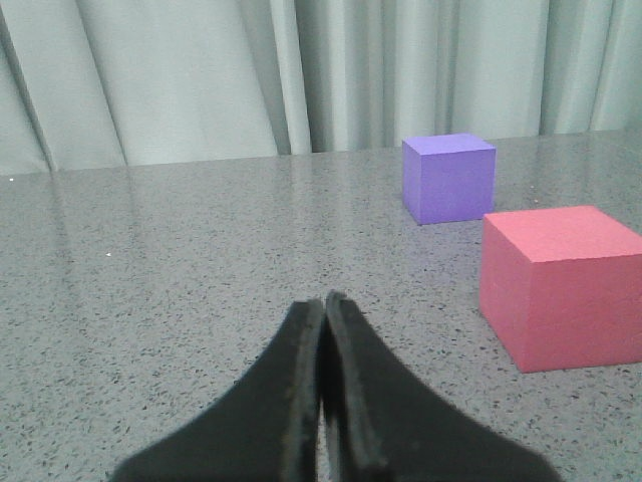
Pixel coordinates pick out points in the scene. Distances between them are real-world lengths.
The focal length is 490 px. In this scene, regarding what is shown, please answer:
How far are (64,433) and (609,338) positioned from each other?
0.248 metres

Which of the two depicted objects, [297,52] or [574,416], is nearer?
[574,416]

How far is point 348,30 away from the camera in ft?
1.996

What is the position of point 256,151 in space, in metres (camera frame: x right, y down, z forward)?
(-0.087, -0.089, 0.651)

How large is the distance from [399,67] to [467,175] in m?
0.293

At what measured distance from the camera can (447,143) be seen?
41.4 cm

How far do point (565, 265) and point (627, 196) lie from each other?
281 mm

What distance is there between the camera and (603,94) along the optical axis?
0.651 metres

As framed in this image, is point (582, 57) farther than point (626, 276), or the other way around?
point (582, 57)

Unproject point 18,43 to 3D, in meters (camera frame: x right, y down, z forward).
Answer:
(-0.350, -0.202, 0.572)

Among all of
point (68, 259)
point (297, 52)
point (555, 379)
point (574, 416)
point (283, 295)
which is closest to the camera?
point (574, 416)

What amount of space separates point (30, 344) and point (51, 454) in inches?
3.77

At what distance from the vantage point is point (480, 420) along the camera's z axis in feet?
0.683

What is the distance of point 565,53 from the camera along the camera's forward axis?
641mm

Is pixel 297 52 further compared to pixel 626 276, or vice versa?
pixel 297 52

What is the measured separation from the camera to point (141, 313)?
30.3cm

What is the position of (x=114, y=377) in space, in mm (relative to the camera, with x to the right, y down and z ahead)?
(-104, 80, 250)

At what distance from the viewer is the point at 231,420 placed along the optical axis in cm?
6.8

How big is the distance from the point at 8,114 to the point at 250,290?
0.471 metres

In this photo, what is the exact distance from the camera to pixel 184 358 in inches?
10.22

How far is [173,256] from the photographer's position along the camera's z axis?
1.239 ft

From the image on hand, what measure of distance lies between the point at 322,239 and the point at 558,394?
0.209 meters

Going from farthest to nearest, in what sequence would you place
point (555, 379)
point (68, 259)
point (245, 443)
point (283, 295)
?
point (68, 259)
point (283, 295)
point (555, 379)
point (245, 443)
